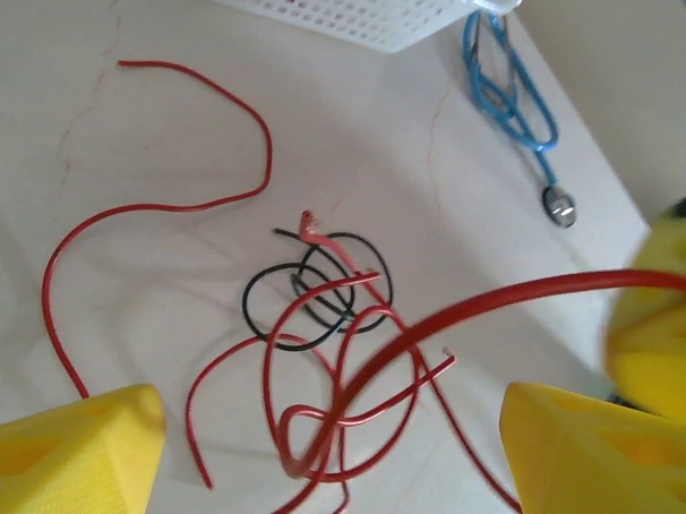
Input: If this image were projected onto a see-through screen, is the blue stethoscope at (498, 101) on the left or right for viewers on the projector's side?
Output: Right
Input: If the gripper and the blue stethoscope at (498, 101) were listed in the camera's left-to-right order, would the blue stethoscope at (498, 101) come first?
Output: No
